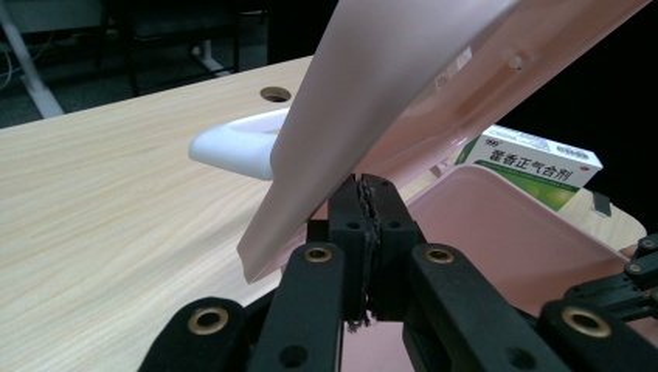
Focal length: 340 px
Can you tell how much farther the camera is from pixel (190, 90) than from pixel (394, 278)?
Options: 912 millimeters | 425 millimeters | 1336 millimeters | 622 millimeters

425 millimeters

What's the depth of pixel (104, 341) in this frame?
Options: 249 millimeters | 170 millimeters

249 millimeters

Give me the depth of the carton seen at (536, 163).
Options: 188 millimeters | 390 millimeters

390 millimeters

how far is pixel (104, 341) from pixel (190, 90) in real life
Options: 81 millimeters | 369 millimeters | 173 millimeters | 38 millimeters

369 millimeters

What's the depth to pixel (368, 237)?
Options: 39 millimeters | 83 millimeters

83 millimeters

